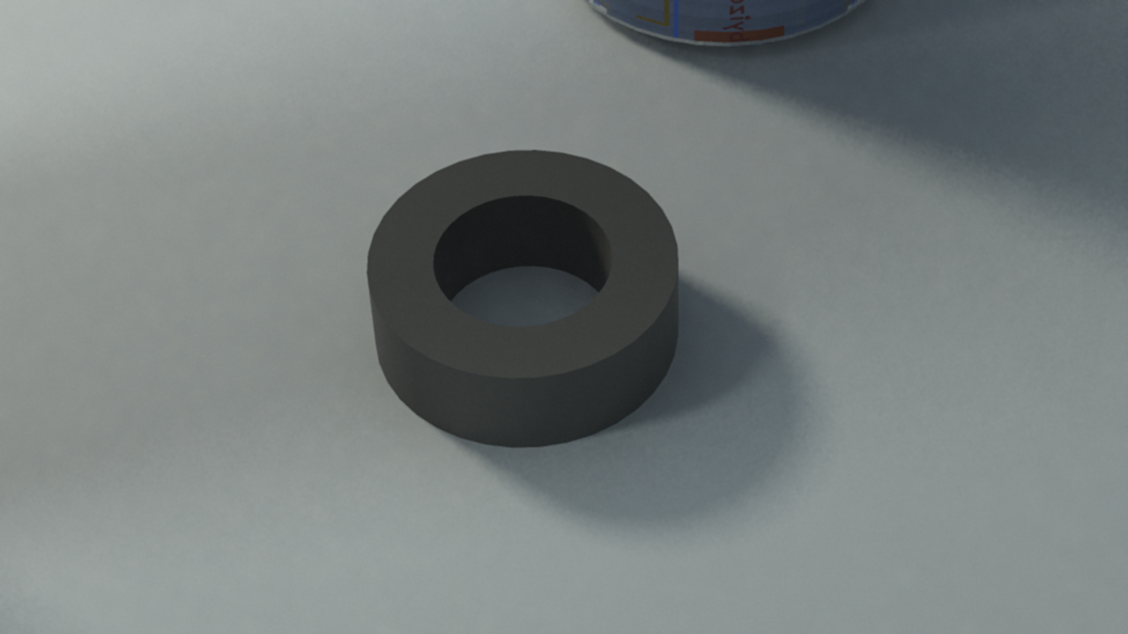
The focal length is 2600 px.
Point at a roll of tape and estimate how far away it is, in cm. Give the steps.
Location: (526, 364)
Edges: (370, 298), (678, 298)
Size in the image = 678 - 370 = 308 px
Actual size: about 5.4 cm
Distance from the camera = focal length * actual size / size in the image = 2600 * 5.4 / 308 = 45.6 cm
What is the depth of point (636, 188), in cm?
47.5
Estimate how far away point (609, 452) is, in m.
0.458
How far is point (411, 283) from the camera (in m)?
0.461
